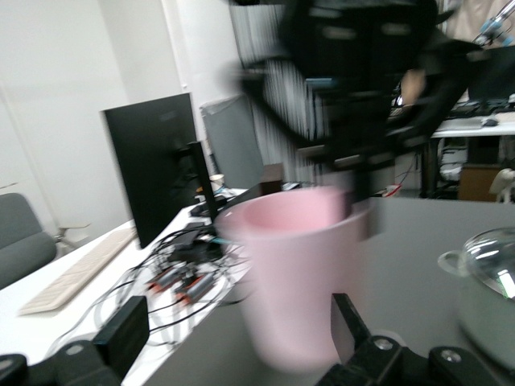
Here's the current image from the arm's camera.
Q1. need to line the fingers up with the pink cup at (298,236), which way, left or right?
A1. The answer is right.

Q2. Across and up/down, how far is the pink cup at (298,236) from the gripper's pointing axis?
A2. Move the gripper 32 mm right and 38 mm up.

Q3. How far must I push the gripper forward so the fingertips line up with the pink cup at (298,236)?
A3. Around 14 mm to go.

